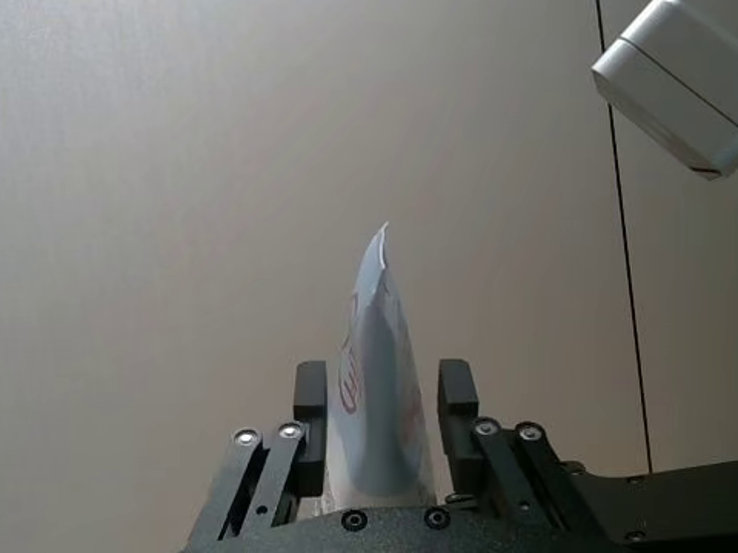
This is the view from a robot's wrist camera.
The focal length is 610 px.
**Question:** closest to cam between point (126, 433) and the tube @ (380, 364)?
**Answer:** the tube @ (380, 364)

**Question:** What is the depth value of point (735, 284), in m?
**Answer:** approx. 0.629 metres

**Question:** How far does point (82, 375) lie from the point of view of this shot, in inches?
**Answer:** approx. 14.9 inches

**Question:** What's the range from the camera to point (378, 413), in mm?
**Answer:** approx. 155 millimetres

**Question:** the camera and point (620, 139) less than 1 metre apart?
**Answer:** yes

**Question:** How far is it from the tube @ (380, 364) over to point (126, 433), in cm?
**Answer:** approx. 29.5 centimetres

